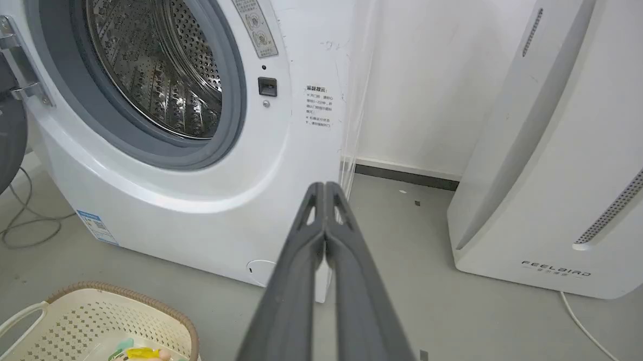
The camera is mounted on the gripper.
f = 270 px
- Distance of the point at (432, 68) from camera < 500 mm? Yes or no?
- no
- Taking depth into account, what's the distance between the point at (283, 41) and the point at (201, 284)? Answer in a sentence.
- The real-world distance between the point at (283, 41) and the point at (201, 284) is approximately 587 mm.
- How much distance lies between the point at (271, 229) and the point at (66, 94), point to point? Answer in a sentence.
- The Euclidean distance from the point at (271, 229) to the point at (66, 94) measures 400 mm.
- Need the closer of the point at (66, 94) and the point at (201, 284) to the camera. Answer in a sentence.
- Measured from the camera, the closer of the point at (66, 94) and the point at (201, 284) is the point at (66, 94).
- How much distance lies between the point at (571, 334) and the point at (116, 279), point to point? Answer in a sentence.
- The Euclidean distance from the point at (571, 334) to the point at (116, 279) measures 1049 mm.
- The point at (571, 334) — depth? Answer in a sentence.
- In this image, the depth of the point at (571, 334) is roughly 568 mm.
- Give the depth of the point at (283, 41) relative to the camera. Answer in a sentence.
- The point at (283, 41) has a depth from the camera of 267 mm.
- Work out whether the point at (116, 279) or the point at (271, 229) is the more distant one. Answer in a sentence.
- Of the point at (116, 279) and the point at (271, 229), the more remote from the camera is the point at (116, 279).
